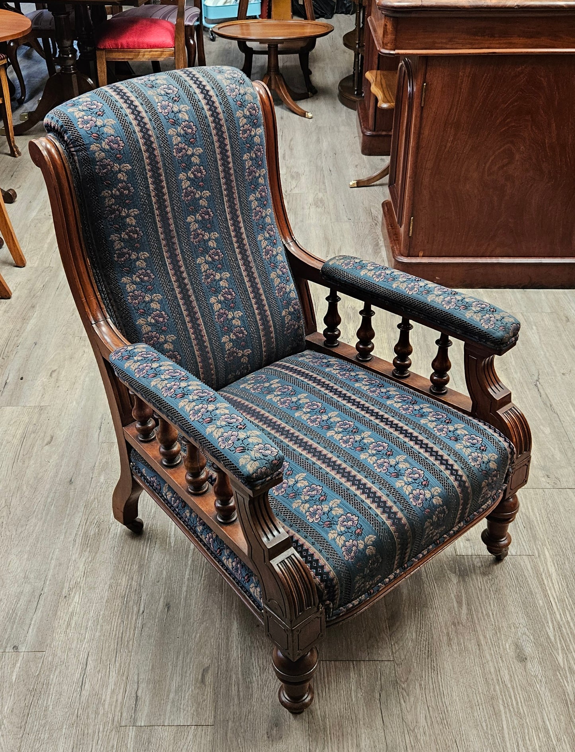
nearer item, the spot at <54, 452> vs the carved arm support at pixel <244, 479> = the carved arm support at pixel <244, 479>
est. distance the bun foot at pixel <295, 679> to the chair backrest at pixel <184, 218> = 2.8 ft
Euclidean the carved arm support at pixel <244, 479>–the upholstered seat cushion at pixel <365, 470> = 1.0 ft
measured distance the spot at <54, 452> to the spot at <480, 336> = 3.7 ft
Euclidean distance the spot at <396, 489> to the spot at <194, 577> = 1.9 ft
